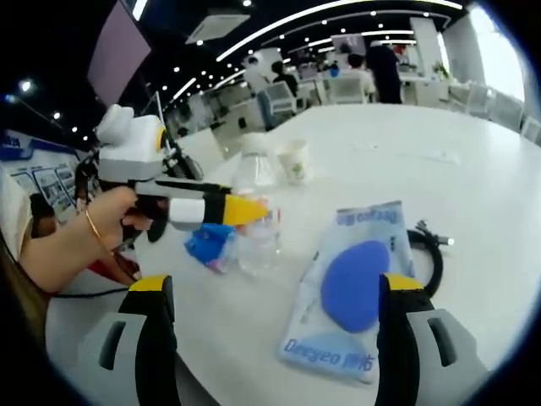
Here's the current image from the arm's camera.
required jaw opening for the small cup at (293, 156): 5.6 cm
object length the small cup at (293, 156): 9.2 cm
range to the bottle at (254, 179): 18.0 cm
